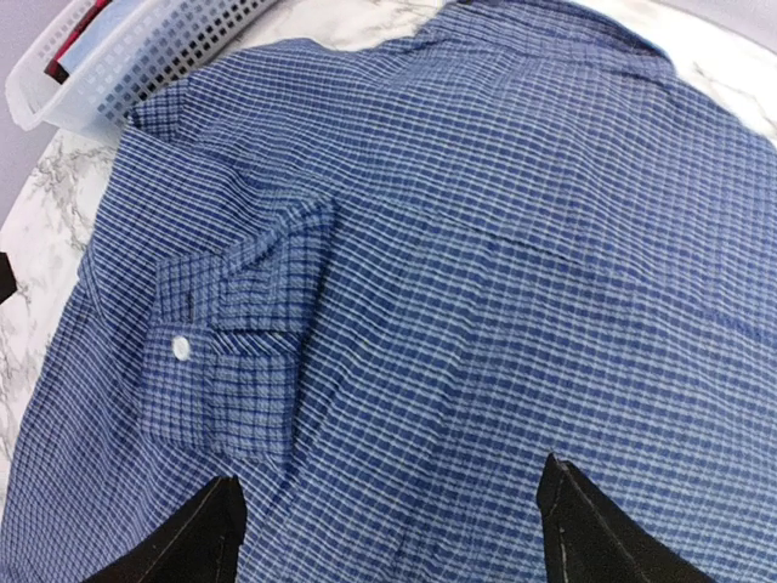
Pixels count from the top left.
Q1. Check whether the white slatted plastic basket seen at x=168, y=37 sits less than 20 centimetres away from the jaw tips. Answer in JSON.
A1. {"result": false}

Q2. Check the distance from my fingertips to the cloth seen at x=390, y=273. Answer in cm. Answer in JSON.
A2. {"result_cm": 13.5}

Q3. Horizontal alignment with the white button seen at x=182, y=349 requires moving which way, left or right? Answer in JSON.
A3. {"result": "left"}

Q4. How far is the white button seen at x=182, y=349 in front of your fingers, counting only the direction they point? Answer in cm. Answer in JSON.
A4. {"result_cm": 11.6}

